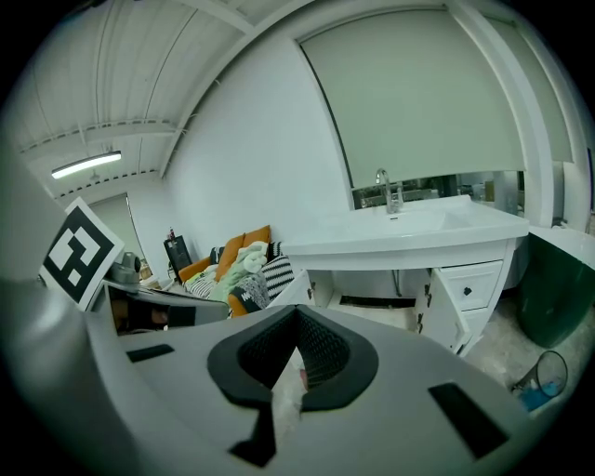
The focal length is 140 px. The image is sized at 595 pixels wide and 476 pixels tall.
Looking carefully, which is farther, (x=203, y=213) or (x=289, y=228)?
(x=203, y=213)

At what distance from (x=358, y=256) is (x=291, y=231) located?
799mm

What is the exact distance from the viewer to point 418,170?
0.741 m

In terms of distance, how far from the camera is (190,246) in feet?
9.643

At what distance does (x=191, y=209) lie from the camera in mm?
2285

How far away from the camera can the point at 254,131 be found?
110.8 cm

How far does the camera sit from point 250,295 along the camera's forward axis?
0.841 meters

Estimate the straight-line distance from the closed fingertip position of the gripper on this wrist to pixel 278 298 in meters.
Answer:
0.434

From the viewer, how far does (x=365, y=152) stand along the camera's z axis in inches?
34.83

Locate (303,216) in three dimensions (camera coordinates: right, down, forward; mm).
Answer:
(53, -172, 1142)

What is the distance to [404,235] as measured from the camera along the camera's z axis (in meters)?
0.380

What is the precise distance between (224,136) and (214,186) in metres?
0.658

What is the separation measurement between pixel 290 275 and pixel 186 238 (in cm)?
321.8

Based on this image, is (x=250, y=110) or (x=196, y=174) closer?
(x=250, y=110)

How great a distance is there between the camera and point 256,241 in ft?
4.246

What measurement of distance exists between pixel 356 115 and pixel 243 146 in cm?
107.3

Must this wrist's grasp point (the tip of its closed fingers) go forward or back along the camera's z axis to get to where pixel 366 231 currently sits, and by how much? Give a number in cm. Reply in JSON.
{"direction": "forward", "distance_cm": 45.6}

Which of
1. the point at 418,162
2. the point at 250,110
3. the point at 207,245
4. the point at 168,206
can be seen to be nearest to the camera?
the point at 418,162

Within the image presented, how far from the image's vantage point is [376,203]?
984 mm

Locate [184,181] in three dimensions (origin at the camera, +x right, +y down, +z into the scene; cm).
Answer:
(-213.9, -105.4, 214.5)

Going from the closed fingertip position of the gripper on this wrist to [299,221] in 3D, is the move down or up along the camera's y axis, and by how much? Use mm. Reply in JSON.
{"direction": "up", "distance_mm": 183}

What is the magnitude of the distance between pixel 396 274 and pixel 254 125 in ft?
5.644

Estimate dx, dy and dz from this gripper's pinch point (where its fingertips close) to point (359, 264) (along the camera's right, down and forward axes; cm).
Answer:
(25.5, 5.6, 41.9)

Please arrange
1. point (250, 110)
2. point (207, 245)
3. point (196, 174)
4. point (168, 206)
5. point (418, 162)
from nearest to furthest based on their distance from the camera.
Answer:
point (418, 162), point (250, 110), point (196, 174), point (207, 245), point (168, 206)

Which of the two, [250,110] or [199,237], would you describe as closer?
[250,110]

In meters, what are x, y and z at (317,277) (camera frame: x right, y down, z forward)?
(0.123, 0.243, 0.817)

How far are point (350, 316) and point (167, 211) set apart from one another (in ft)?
14.732
